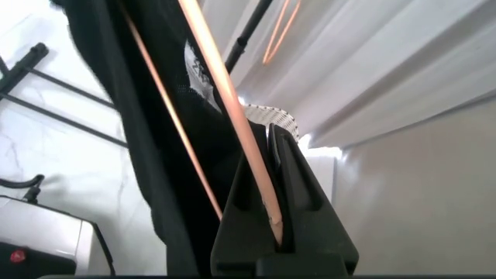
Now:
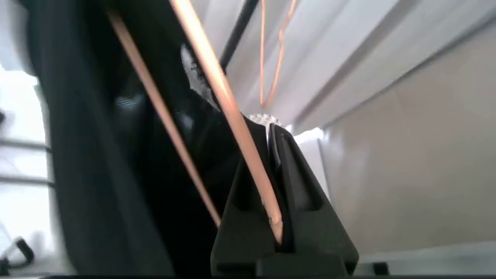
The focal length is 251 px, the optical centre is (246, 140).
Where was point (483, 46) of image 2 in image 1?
out of view
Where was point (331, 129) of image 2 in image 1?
[351, 151]
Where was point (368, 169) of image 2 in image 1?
[380, 200]
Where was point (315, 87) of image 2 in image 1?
[344, 98]
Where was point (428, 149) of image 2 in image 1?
[451, 194]
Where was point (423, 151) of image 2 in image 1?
[445, 195]
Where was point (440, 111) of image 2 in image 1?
[475, 156]
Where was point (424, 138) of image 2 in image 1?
[449, 181]
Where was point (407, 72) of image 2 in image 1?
[448, 107]
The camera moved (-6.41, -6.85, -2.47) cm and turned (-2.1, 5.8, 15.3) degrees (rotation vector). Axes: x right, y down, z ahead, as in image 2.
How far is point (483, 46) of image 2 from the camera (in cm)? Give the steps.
In image 1: out of view, so can't triangulate
Estimated depth ≈ 90.3 cm
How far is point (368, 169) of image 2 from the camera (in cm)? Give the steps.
In image 1: (380, 200)
Lens distortion: small
Corrected for the turn = (380, 200) rotated by (2.1, -5.8, -15.3) degrees = (358, 156)
Shift in y = 156 - 169 = -13 px
Pixels from centre = 156 - 140 = 16 px
Depth = (focal length × move down - pixels from centre × move ahead) / shift = (251 × (-6.85) - 16 × (-2.47)) / (-13) = (-1719.35 - (-39.52)) / (-13) = -1679.83 / (-13) = 129.2 cm
